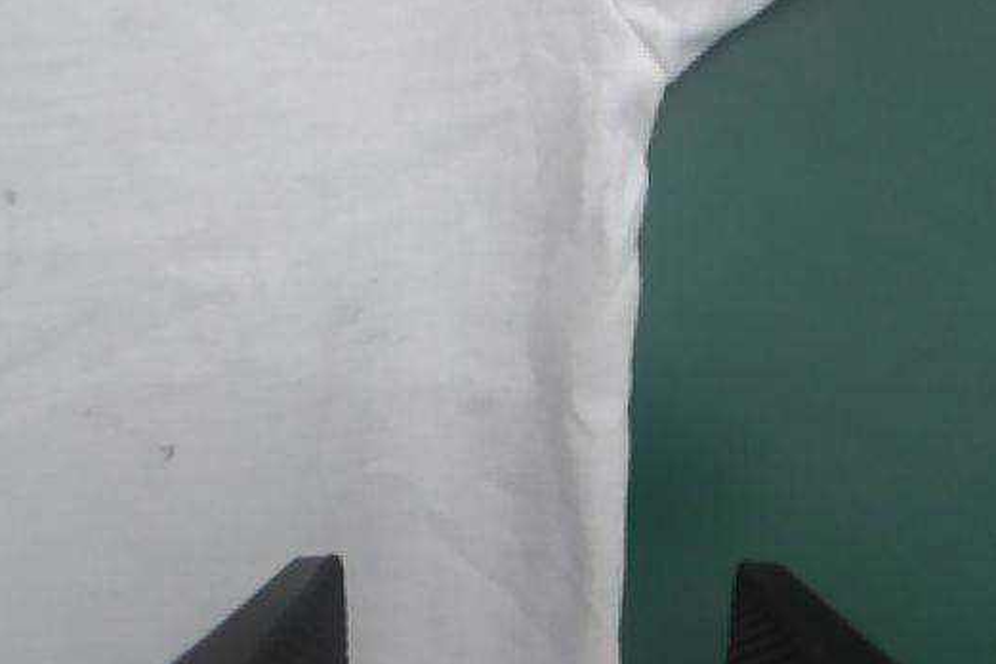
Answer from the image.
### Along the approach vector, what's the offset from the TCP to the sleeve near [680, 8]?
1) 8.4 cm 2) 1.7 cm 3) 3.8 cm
1)

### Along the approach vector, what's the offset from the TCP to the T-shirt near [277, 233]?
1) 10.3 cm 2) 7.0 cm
2)

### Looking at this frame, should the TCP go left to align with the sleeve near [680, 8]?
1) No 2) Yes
1)

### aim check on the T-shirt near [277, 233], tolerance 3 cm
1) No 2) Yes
1)

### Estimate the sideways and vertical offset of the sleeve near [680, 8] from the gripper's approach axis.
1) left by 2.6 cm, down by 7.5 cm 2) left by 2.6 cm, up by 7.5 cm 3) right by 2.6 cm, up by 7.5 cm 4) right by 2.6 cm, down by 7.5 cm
3)

